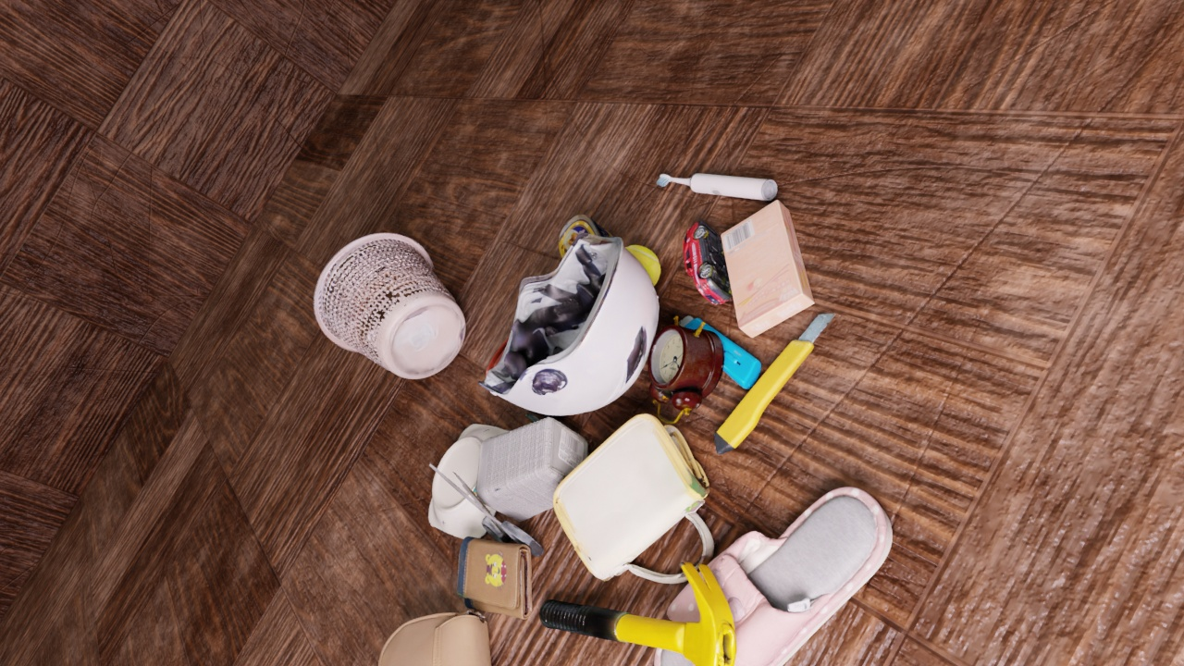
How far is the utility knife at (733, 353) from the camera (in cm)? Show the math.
Edge pixels: (685, 315), (757, 380)
Actual size parallel to the image plane ≈ 11.2 cm
Size in pixels = √((757 − 685)² + (380 − 315)²) = 97 px
Focal length ≈ 850 px
Depth = focal length × actual size / size in pixels = 850 × 11.2 / 97 = 98.1 cm
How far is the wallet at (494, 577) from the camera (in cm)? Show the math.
Edge pixels: (493, 540), (493, 613)
Actual size parallel to the image plane ≈ 8.9 cm
Size in pixels = 613 − 540 = 73 px
Depth = focal length × actual size / size in pixels = 850 × 8.9 / 73 = 103.6 cm
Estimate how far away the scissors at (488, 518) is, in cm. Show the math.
Edge pixels: (430, 465), (539, 556)
Actual size parallel to the image plane ≈ 17.2 cm
Size in pixels = √((539 − 430)² + (556 − 465)²) = 142 px
Depth = focal length × actual size / size in pixels = 850 × 17.2 / 142 = 103.0 cm
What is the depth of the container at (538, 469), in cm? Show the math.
Edge pixels: (479, 457), (586, 456)
Actual size parallel to the image plane ≈ 13.3 cm
Size in pixels = √((586 − 479)² + (457 − 456)²) = 107 px
Depth = focal length × actual size / size in pixels = 850 × 13.3 / 107 = 105.7 cm
